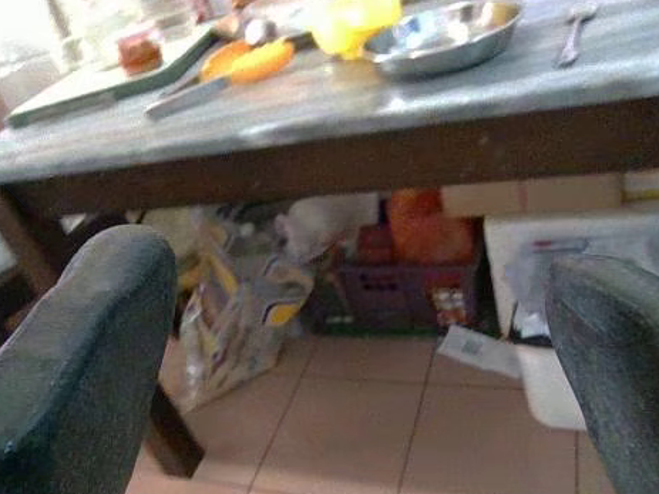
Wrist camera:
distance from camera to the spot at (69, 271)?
It's 8.4 centimeters away.
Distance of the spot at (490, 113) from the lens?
The spot at (490, 113) sits about 46.8 centimeters away.
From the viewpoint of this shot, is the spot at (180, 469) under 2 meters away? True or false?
True
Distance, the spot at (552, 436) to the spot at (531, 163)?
66.5 centimeters or so.
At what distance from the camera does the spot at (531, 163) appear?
51.9 centimeters or so.
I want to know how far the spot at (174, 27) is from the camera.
Looks like 100.7 centimeters.
